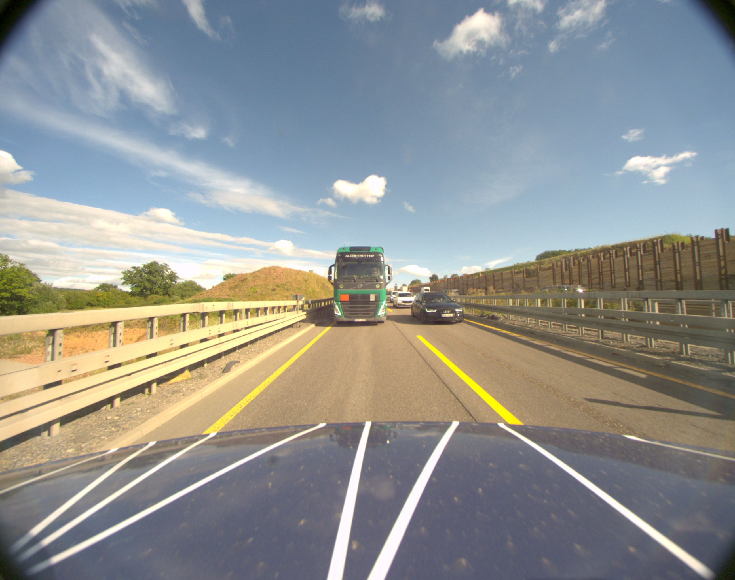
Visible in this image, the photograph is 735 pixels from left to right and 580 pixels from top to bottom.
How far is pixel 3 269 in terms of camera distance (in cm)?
5912

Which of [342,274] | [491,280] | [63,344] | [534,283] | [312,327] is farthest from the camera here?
[491,280]

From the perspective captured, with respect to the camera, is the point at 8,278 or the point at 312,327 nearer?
the point at 312,327

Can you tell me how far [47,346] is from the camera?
2549 mm

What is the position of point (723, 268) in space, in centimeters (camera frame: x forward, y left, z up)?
(1628, -2237, 153)

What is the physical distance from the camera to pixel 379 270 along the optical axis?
1322cm

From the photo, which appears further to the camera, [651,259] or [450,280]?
[450,280]

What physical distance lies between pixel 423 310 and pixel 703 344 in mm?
8147

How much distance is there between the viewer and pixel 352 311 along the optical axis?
37.4 feet

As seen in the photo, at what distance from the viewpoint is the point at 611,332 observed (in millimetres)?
6459

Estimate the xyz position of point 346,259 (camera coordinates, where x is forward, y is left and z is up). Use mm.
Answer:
(11629, 1024, 1503)

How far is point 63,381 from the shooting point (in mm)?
2594

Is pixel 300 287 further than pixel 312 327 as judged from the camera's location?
Yes

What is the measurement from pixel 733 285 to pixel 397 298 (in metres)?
21.2

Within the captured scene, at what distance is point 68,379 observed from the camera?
8.62 ft

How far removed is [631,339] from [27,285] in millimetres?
106335

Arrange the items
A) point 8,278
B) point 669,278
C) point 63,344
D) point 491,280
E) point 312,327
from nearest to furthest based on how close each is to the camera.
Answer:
point 63,344
point 312,327
point 669,278
point 491,280
point 8,278

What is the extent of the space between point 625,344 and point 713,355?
2.00m

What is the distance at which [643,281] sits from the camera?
827 inches

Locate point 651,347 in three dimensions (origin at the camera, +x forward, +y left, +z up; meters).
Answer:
(5.79, -6.33, -1.23)

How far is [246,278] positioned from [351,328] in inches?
2947

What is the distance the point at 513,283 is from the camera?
1576 inches

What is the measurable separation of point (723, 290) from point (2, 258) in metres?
111
